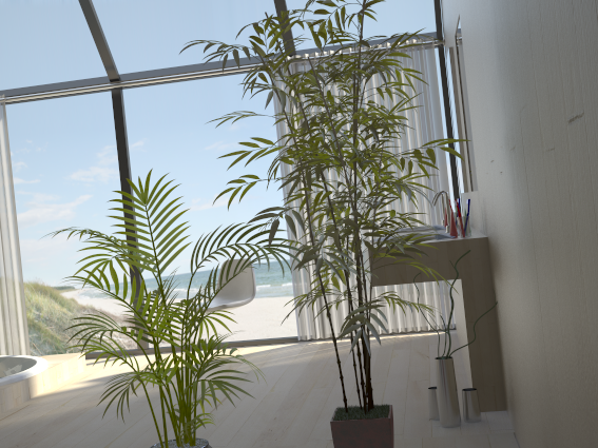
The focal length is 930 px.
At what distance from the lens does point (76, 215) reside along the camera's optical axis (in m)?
16.8

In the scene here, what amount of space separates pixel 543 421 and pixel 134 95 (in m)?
15.3

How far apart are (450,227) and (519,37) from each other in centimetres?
226

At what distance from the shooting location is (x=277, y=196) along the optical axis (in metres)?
17.3

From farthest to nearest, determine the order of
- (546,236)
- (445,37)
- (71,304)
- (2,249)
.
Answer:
1. (71,304)
2. (2,249)
3. (445,37)
4. (546,236)

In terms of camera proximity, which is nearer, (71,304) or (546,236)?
(546,236)

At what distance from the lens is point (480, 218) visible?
15.1 ft

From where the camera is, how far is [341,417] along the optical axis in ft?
10.3

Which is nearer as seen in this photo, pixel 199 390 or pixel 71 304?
pixel 199 390

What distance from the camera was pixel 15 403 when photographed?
17.9 feet

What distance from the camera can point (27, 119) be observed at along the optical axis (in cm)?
1648

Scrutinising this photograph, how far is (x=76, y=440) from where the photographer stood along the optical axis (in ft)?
14.5

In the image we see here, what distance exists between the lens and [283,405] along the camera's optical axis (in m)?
4.77

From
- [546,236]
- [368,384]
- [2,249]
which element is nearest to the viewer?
[546,236]

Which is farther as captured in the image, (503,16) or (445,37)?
(445,37)

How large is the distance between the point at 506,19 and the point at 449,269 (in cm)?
192

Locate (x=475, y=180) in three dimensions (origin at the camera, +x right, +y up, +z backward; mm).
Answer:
(892, 221, -4792)

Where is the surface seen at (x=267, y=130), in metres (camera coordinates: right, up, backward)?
(-0.59, 1.74, -17.29)

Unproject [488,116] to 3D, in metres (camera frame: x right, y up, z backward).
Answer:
(0.68, 0.39, -3.39)

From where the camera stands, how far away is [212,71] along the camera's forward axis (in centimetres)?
685

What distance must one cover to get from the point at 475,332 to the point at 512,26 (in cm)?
197

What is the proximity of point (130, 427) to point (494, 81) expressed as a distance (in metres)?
2.59

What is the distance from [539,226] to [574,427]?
1.57 ft
